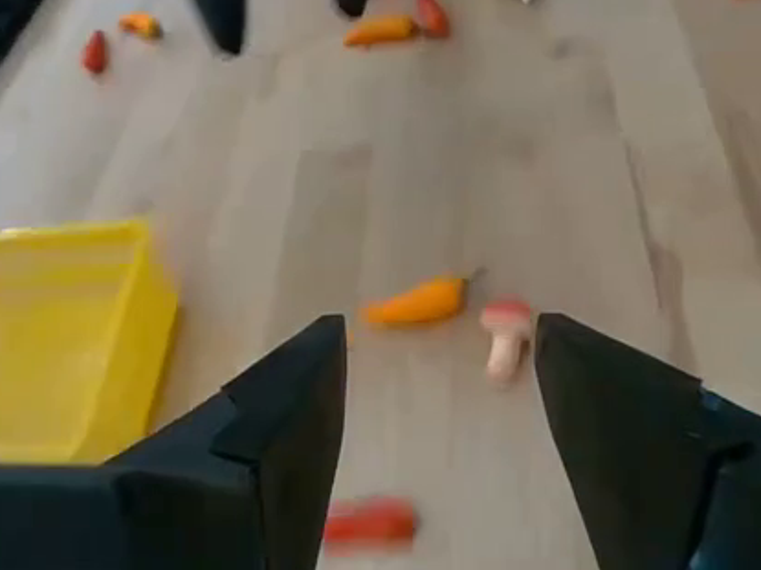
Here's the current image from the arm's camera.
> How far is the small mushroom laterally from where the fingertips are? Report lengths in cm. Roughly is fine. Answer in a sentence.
The off-center distance of the small mushroom from the gripper centerline is 4 cm to the right.
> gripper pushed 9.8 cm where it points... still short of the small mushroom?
yes
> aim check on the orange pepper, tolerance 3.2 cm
no
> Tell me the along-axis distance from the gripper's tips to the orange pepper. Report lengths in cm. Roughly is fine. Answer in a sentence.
In the gripper's forward direction, the gap from the tips to the orange pepper measures 16 cm.
